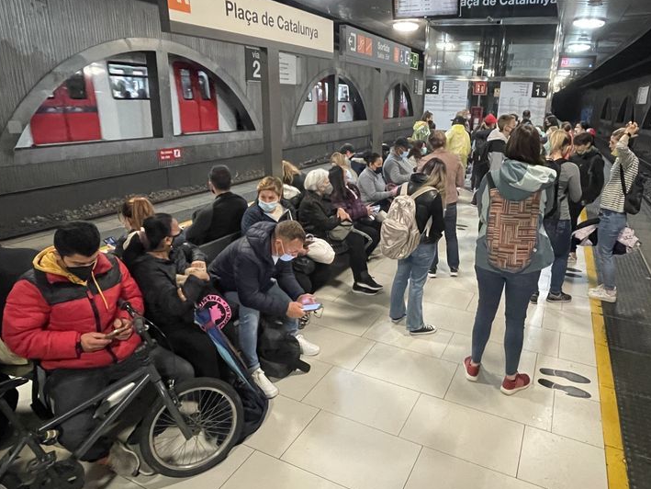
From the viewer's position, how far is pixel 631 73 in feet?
62.3

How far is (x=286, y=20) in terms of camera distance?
4.99 m

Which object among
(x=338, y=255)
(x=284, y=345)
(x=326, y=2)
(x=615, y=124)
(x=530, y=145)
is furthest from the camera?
(x=615, y=124)

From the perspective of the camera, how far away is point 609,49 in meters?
20.0

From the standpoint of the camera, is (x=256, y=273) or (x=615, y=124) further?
(x=615, y=124)

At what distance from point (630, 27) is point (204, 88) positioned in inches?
559

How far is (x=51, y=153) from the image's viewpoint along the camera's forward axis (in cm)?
728

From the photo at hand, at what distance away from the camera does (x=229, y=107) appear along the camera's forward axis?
10.9m

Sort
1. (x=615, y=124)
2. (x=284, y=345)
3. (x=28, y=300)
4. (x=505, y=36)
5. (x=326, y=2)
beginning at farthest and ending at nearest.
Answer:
(x=615, y=124) > (x=505, y=36) > (x=326, y=2) > (x=284, y=345) > (x=28, y=300)

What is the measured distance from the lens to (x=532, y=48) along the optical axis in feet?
60.9

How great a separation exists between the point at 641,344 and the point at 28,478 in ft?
15.5

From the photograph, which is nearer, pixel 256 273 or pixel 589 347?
pixel 256 273

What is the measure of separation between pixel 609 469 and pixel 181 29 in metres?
4.63

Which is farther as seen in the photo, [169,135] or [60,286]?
[169,135]

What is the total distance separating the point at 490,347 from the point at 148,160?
24.1 feet

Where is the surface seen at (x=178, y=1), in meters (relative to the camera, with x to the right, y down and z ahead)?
(-1.23, -2.08, 3.85)

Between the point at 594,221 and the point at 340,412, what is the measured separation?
3.48m

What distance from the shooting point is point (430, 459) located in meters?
2.78

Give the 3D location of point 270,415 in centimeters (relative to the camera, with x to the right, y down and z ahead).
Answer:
(-37, 122, 327)

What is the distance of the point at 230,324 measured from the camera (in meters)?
3.49

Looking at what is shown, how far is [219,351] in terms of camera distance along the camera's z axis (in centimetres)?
303

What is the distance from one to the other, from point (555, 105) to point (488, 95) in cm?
3547

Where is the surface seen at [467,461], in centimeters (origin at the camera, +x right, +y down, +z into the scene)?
(91, 137, 274)
